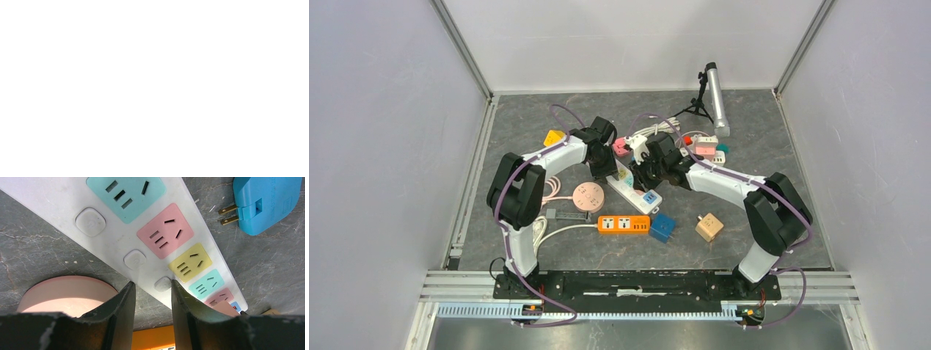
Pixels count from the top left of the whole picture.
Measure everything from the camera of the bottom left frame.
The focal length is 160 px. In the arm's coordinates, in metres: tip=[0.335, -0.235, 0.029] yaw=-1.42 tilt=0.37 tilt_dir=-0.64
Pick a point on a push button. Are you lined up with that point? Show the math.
Push button: at (163, 283)
Going straight down, the gripper lands at: (152, 283)
Error right in the image ~ 0.009 m
Error up in the image ~ 0.003 m
Image right, in the arm's axes = (cos(yaw), sin(yaw)) = (cos(-1.42), sin(-1.42)) = (0.150, -0.989)
Image up, in the arm's axes = (-sin(yaw), cos(yaw)) = (0.989, 0.150)
Move = error right * image right + error up * image up = 0.009 * (0.150, -0.989) + 0.003 * (0.989, 0.150) = (0.004, -0.008) m
New position = tip + move = (0.335, -0.235) + (0.004, -0.008) = (0.339, -0.243) m
Length of the move = sqrt(0.004**2 + (-0.008)**2) = 0.009 m
Lined up (within 0.02 m)? 0.009 < 0.02, so yes
